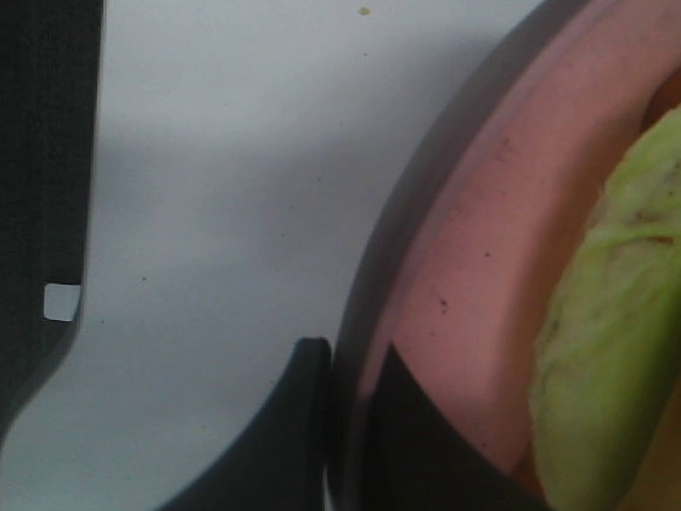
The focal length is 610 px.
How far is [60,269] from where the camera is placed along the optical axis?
21.6 cm

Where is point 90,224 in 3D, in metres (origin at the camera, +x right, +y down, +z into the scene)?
(-0.087, -0.011, 0.213)

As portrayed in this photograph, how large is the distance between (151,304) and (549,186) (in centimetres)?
16.1

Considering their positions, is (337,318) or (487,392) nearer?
(487,392)

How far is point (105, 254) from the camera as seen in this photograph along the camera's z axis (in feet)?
0.717

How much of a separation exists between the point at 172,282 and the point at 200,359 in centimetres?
3.6

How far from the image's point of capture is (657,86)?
0.394 ft

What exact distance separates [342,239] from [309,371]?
0.154 meters

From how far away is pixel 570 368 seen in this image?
0.129m

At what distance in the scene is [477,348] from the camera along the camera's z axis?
130mm

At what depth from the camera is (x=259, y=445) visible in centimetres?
8.0

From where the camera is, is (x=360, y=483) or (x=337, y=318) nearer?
(x=360, y=483)

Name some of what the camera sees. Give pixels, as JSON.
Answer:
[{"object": "sandwich", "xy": [630, 321]}]

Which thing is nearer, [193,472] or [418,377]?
[418,377]

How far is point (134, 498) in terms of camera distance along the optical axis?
25.7 cm

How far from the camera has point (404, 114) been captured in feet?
0.799

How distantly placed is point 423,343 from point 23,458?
0.183 metres

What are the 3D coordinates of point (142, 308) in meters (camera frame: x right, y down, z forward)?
(-0.074, 0.020, 0.231)
